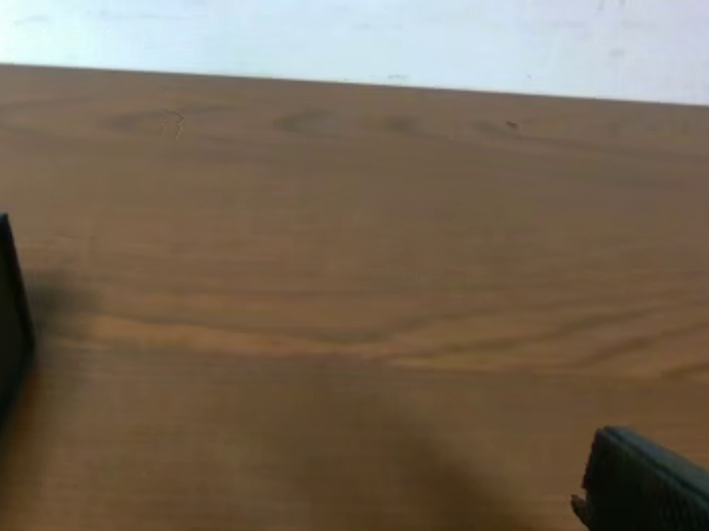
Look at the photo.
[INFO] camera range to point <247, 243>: 40.2 centimetres
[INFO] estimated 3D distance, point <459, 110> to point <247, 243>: 27.3 centimetres
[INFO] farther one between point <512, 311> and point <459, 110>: Point <459, 110>
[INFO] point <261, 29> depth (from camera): 56.3 centimetres
